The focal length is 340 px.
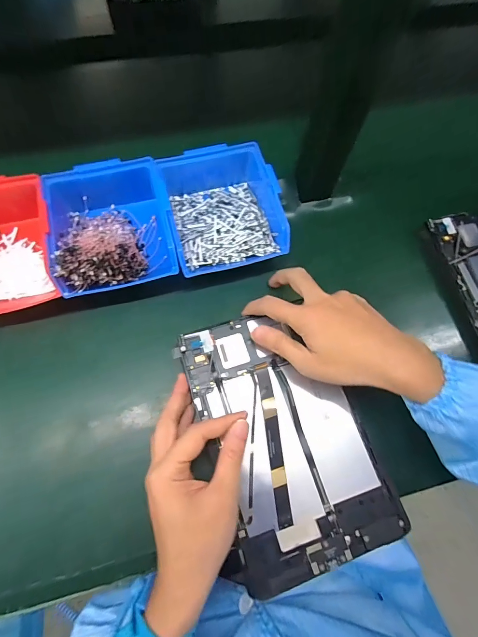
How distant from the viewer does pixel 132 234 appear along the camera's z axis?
1.317 ft

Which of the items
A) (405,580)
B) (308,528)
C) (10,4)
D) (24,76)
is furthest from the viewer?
(24,76)

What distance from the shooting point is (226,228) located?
1.317 feet

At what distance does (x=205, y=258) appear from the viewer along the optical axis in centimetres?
39.0

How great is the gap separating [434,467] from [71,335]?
0.410 meters

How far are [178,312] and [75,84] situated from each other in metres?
1.147

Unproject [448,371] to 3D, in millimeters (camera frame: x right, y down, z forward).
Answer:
(175, 44, 281)

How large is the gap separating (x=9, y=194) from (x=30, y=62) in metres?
1.017

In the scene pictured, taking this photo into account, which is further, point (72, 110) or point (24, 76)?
point (72, 110)

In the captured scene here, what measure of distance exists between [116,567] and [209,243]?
1.103ft

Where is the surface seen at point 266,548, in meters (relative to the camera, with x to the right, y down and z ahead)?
(0.024, 0.201, 0.295)

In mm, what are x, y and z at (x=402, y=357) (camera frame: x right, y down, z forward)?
(134, 32, 276)

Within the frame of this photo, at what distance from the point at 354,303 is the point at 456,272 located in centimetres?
17.9

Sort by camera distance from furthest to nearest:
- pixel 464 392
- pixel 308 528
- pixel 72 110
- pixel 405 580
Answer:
1. pixel 72 110
2. pixel 405 580
3. pixel 308 528
4. pixel 464 392

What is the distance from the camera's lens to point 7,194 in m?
0.384

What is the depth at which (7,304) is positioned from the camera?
36.4cm

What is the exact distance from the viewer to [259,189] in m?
0.417

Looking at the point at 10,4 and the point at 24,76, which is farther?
the point at 24,76

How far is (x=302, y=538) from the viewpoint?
0.300m

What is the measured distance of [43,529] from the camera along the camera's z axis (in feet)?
1.057

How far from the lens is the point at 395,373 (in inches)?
11.01

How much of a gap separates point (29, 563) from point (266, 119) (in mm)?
1160

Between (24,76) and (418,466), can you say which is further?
(24,76)
